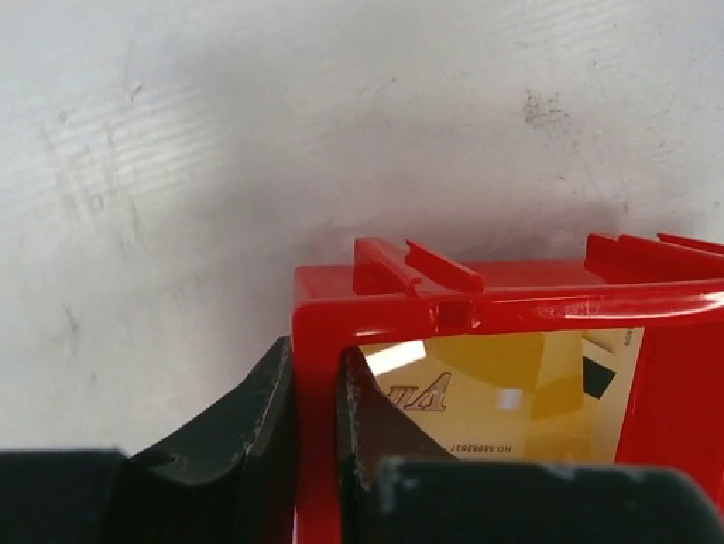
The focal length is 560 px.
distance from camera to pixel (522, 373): 21.3 cm
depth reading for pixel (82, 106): 18.0 cm
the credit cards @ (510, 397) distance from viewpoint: 21.3 cm
